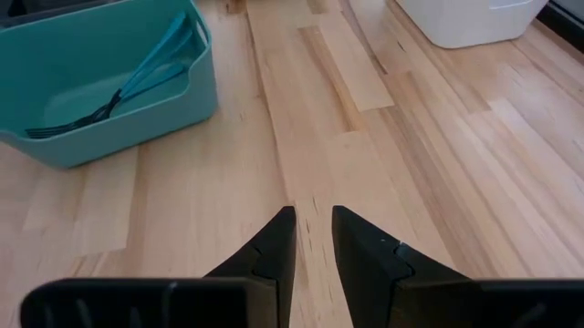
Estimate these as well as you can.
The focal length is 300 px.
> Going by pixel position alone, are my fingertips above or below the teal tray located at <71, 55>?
below
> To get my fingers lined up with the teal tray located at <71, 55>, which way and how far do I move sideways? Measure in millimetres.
left by 248
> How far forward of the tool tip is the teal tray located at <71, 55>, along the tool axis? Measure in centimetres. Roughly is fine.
24
